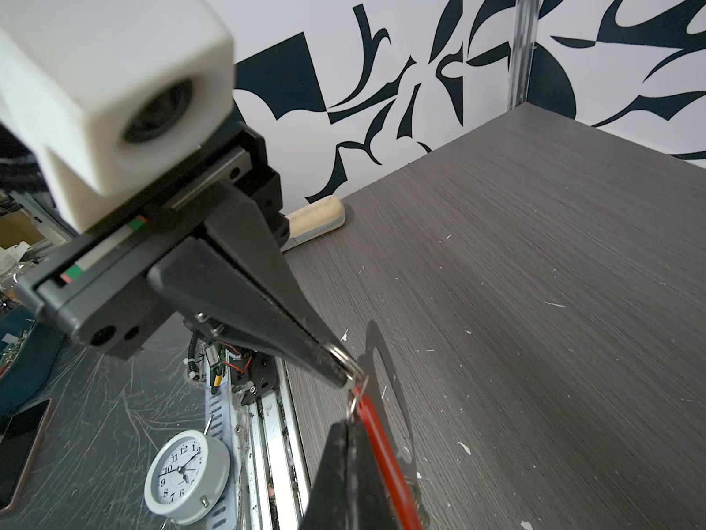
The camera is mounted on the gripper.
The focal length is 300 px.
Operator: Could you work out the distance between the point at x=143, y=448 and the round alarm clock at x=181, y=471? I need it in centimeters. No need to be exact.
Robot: The distance is about 13 cm.
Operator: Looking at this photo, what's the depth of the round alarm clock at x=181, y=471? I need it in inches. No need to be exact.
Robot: Approximately 14 in.
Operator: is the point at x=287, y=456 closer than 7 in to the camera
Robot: No.
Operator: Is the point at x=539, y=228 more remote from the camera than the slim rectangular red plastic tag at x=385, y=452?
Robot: Yes.
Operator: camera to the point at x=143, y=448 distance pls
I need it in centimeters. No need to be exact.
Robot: Around 42 cm.
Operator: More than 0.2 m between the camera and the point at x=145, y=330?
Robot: No.
